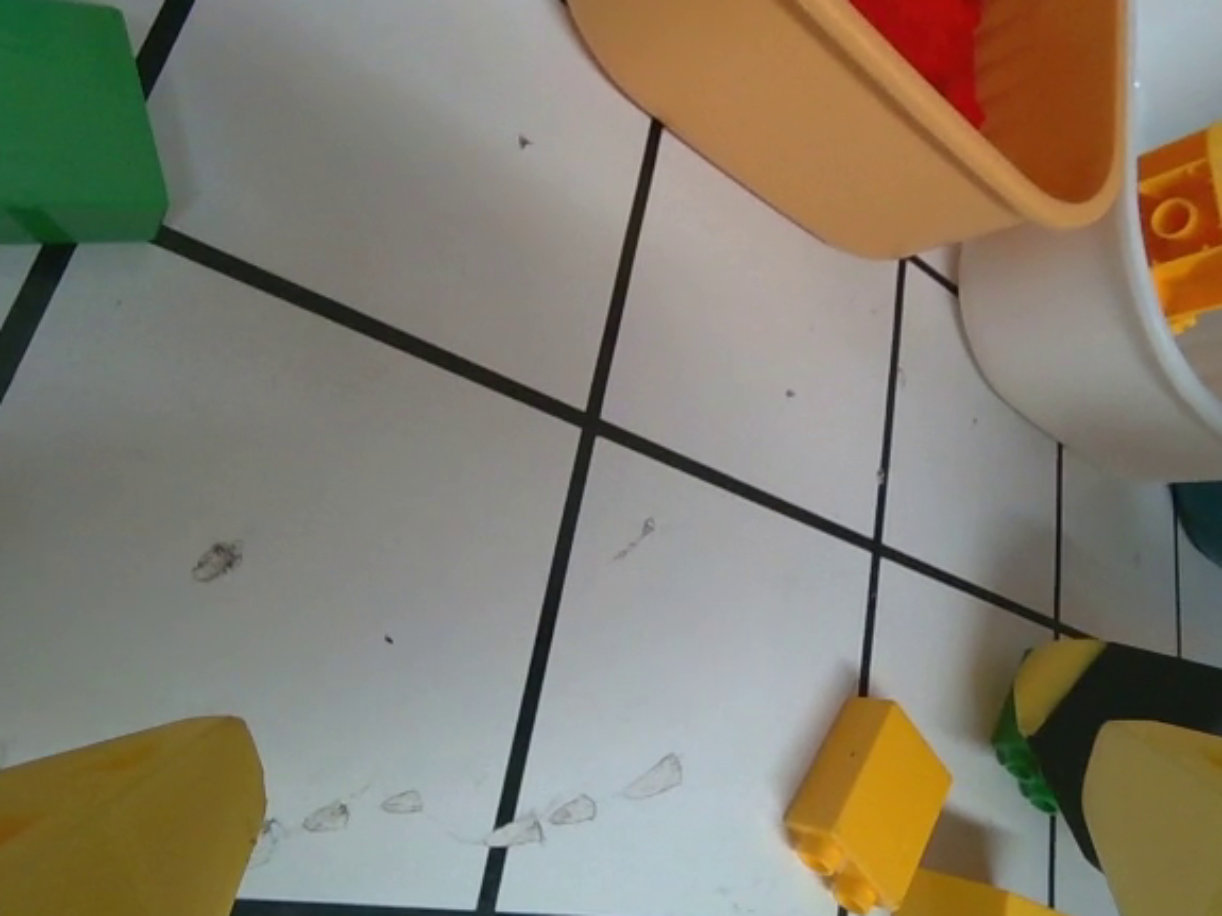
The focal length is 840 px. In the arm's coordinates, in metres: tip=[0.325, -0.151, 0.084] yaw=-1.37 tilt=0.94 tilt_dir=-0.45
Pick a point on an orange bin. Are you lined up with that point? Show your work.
Orange bin: pixel (734, 37)
Spot straight below the gripper: (405, 723)
Offset right in the picture ≈ 0.038 m
Offset up in the picture ≈ 0.133 m
Picture right, in the arm's axes = (cos(yaw), sin(yaw)) = (cos(-1.37), sin(-1.37)) = (0.199, -0.980)
Picture up, in the arm's axes = (-sin(yaw), cos(yaw)) = (0.980, 0.199)
Move = offset right × picture right + offset up × picture up = 0.038 × (0.199, -0.980) + 0.133 × (0.980, 0.199) = (0.138, -0.011) m
Target = tip + move = (0.325, -0.151) + (0.138, -0.011) = (0.463, -0.162) m
Distance to move = √(0.138² + (-0.011)²) = 0.138 m
Lined up (within 0.02 m)? 0.138 ≥ 0.02, so no
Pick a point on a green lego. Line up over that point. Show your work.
Green lego: pixel (73, 162)
Spot straight below the gripper: (405, 723)
Offset right in the picture ≈ -0.062 m
Offset up in the picture ≈ 0.080 m
Picture right, in the arm's axes = (cos(yaw), sin(yaw)) = (cos(-1.37), sin(-1.37)) = (0.199, -0.980)
Picture up, in the arm's axes = (-sin(yaw), cos(yaw)) = (0.980, 0.199)
Move = offset right × picture right + offset up × picture up = -0.062 × (0.199, -0.980) + 0.080 × (0.980, 0.199) = (0.066, 0.077) m
Target = tip + move = (0.325, -0.151) + (0.066, 0.077) = (0.391, -0.074) m
Distance to move = √(0.066² + 0.077²) = 0.101 m
Lined up before moving (within 0.02 m)? 0.101 ≥ 0.02, so no
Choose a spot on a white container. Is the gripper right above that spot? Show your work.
White container: pixel (1220, 73)
Spot straight below the gripper: (405, 723)
Offset right in the picture ≈ 0.341 m
Offset up in the picture ≈ 0.270 m
Picture right, in the arm's axes = (cos(yaw), sin(yaw)) = (cos(-1.37), sin(-1.37)) = (0.199, -0.980)
Picture up, in the arm's axes = (-sin(yaw), cos(yaw)) = (0.980, 0.199)
Move = offset right × picture right + offset up × picture up = 0.341 × (0.199, -0.980) + 0.270 × (0.980, 0.199) = (0.332, -0.280) m
Target = tip + move = (0.325, -0.151) + (0.332, -0.280) = (0.657, -0.431) m
Distance to move = √(0.332² + (-0.280)²) = 0.434 m
Lined up (within 0.02 m)? 0.434 ≥ 0.02, so no
